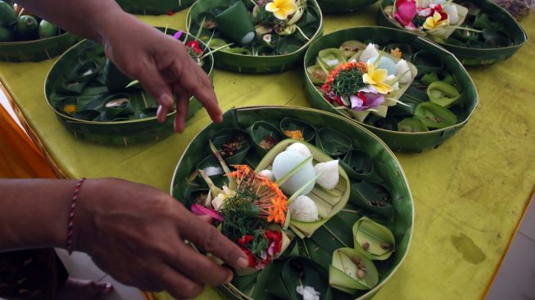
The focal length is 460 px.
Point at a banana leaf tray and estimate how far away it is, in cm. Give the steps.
Location: (410, 96)
Edge pixels: (309, 48), (469, 117)
Span in pixels = √((469 - 309)² + (117 - 48)²) = 174 px
Real span ≈ 24.5 cm
Depth = focal length · real span / span in pixels = 460 · 24.5 / 174 = 64.8 cm
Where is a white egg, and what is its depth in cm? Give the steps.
Location: (298, 176)
Edge pixels: (279, 153), (308, 193)
Span in pixels = √((308 - 279)² + (193 - 153)²) = 49 px
Real span ≈ 5.2 cm
Depth = focal length · real span / span in pixels = 460 · 5.2 / 49 = 48.8 cm
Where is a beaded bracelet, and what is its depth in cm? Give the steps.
Location: (73, 215)
Edge pixels: (69, 253), (80, 179)
Span in pixels = √((80 - 69)² + (253 - 179)²) = 75 px
Real span ≈ 5.4 cm
Depth = focal length · real span / span in pixels = 460 · 5.4 / 75 = 33.1 cm
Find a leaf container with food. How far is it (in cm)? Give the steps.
Location: (391, 84)
Edge pixels: (306, 55), (471, 112)
Span in pixels = √((471 - 306)² + (112 - 55)²) = 175 px
Real span ≈ 24.1 cm
Depth = focal length · real span / span in pixels = 460 · 24.1 / 175 = 63.3 cm
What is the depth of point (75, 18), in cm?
48.1
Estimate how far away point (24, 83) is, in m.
0.609
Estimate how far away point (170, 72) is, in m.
0.479
